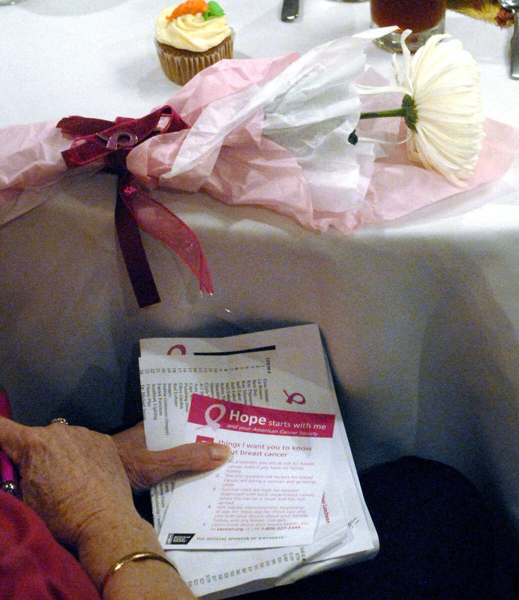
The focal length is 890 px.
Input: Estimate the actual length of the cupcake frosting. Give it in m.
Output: 0.07
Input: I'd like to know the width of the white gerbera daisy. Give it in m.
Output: 0.12
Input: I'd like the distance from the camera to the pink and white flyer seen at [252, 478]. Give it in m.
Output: 0.71
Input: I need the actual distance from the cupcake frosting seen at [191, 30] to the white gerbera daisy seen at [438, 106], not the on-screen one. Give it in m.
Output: 0.26
